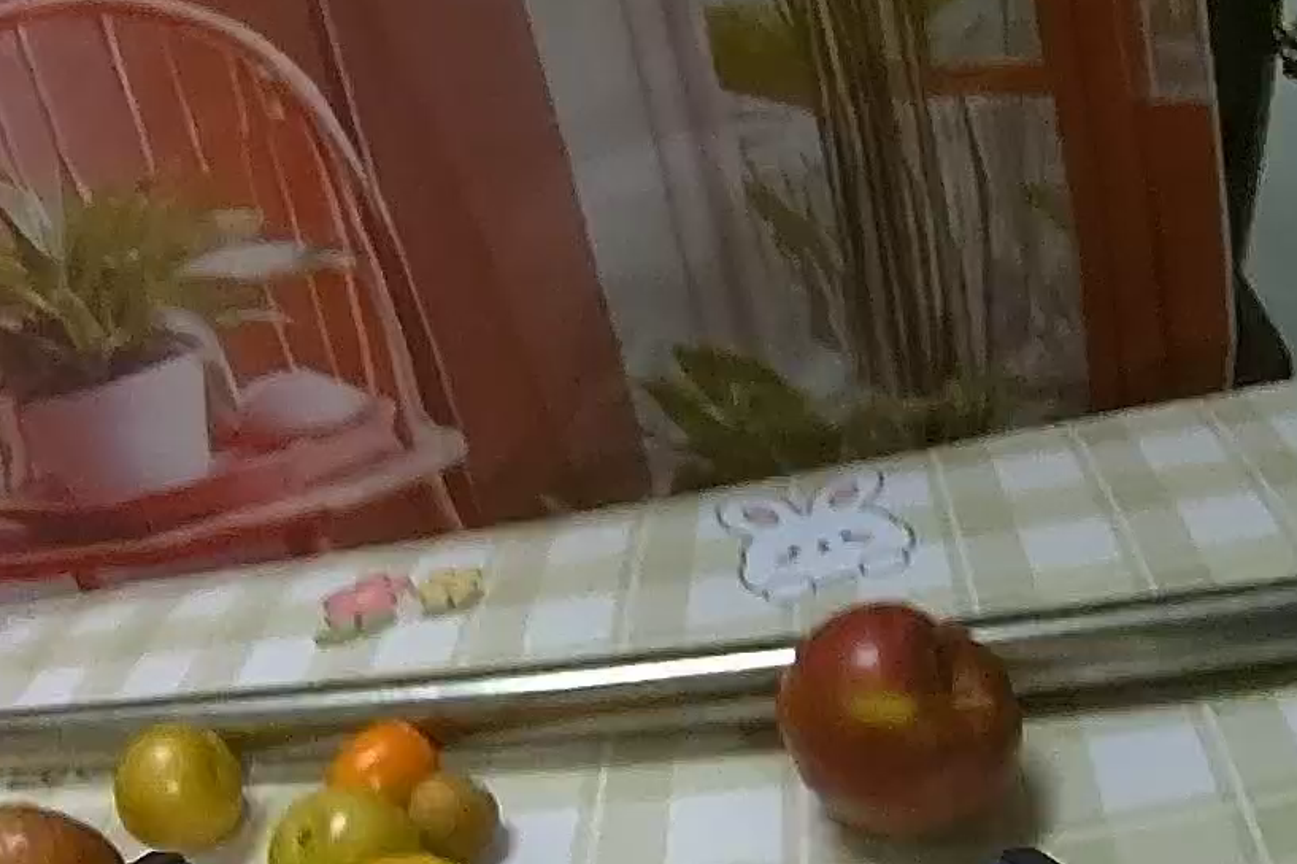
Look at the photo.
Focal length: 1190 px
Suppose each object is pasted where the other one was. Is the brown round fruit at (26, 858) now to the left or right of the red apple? Right
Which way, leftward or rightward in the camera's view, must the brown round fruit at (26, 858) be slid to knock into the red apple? Rightward
